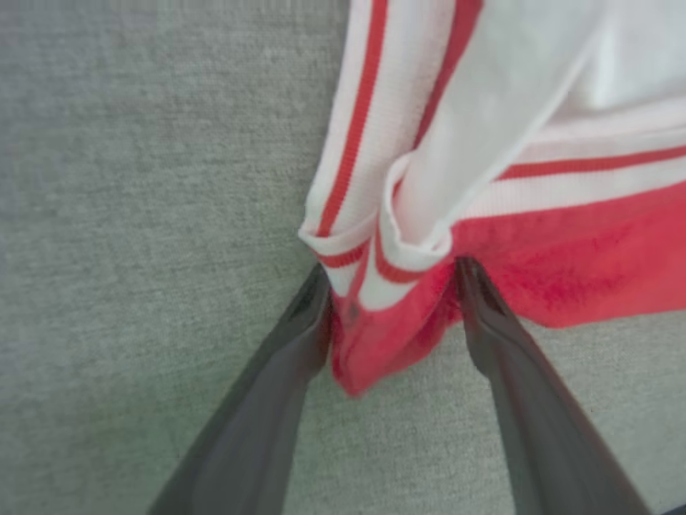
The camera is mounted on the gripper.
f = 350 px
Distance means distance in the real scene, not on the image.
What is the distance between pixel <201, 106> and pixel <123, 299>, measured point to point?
0.05 metres
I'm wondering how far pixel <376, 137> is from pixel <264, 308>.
0.05 metres
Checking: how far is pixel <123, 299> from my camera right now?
0.09 metres
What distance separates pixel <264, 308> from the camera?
0.09 metres
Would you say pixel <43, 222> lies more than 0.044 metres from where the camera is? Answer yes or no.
yes
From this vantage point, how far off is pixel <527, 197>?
0.08 metres
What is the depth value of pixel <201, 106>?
0.08 metres
